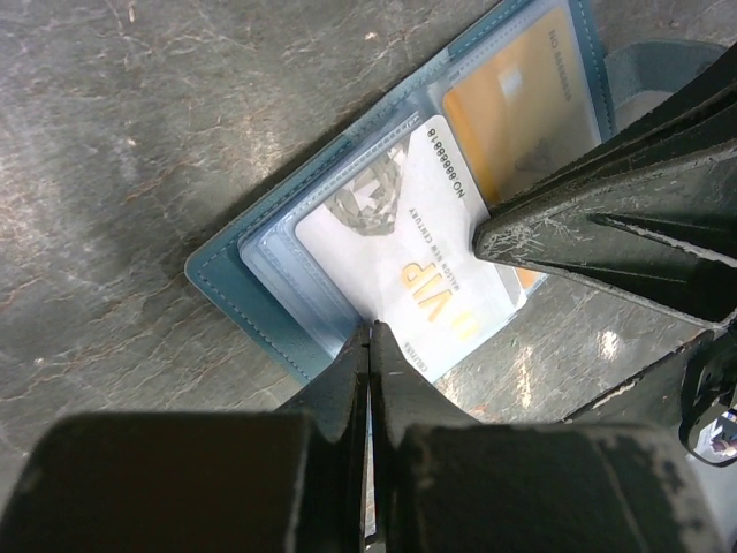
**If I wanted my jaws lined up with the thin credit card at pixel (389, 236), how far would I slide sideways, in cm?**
Right: 0.7 cm

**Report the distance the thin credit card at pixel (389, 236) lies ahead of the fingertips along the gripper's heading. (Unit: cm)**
2.0 cm

